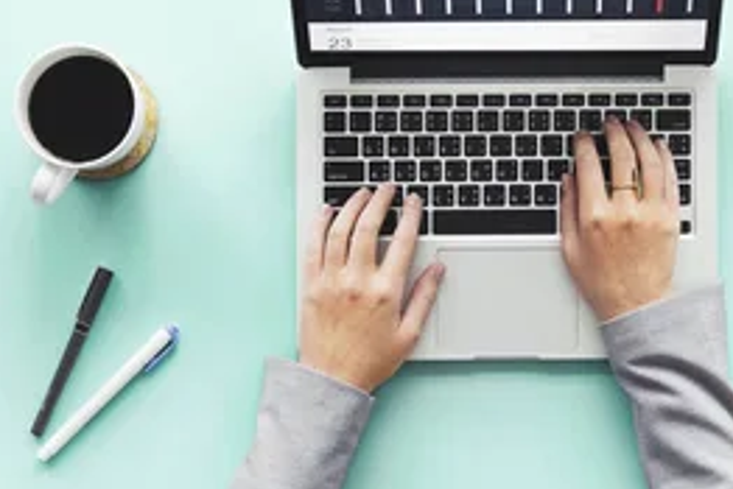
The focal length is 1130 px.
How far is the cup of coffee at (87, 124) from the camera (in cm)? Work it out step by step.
Edge pixels: (55, 48), (55, 199)
Physical span parallel to the image plane ≈ 12.4 cm
Apparent span = 199 − 48 = 151 px
Distance = focal length × physical span ÷ apparent span = 1130 × 12.4 ÷ 151 = 92.8 cm
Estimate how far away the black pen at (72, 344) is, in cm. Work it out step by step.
Edge pixels: (107, 267), (35, 439)
Physical span parallel to the image plane ≈ 16.2 cm
Apparent span = √((107 − 35)² + (439 − 267)²) = 186 px
Distance = focal length × physical span ÷ apparent span = 1130 × 16.2 ÷ 186 = 98.4 cm
